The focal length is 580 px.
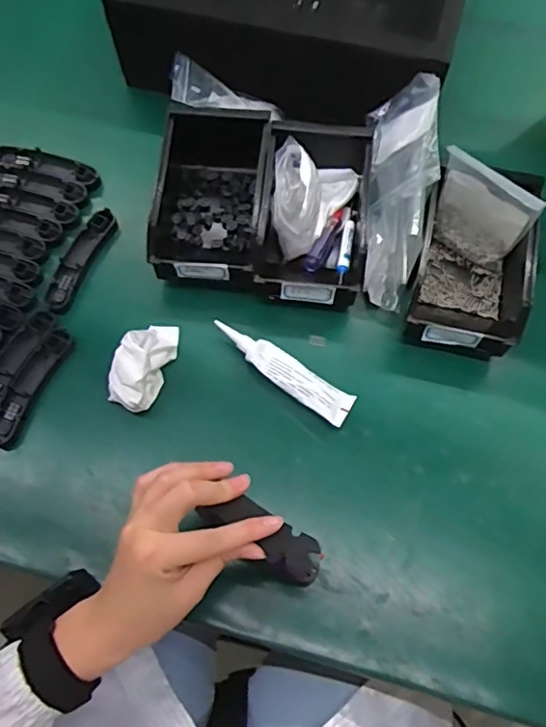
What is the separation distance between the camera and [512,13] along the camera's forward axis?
835mm

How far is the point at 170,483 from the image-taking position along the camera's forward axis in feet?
1.290

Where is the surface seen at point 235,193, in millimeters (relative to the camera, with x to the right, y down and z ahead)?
(-41, -186, 632)

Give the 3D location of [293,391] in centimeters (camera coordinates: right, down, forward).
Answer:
(1.9, 2.7, 54.0)

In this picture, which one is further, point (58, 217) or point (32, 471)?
point (58, 217)

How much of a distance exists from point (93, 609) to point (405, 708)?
0.969ft

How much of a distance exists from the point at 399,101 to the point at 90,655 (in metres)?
0.578

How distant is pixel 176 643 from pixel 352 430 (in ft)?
0.868

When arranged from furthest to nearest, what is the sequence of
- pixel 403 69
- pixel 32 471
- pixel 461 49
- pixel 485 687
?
1. pixel 461 49
2. pixel 403 69
3. pixel 32 471
4. pixel 485 687

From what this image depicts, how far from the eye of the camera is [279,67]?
2.047ft

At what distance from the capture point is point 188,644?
566 millimetres

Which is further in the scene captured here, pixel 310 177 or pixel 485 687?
pixel 310 177

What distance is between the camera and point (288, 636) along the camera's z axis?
467mm

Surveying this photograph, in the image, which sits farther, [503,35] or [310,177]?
[503,35]

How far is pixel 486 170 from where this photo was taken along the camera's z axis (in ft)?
1.758

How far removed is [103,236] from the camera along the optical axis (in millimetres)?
617

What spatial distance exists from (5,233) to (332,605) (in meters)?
0.509

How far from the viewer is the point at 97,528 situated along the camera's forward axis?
1.714ft

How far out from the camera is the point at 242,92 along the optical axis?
0.657 meters

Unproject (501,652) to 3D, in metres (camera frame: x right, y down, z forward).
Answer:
(0.184, 0.232, 0.465)

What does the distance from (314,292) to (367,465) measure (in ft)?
0.563

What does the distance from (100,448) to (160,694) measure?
21.7 centimetres

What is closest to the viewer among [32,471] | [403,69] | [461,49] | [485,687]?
[485,687]
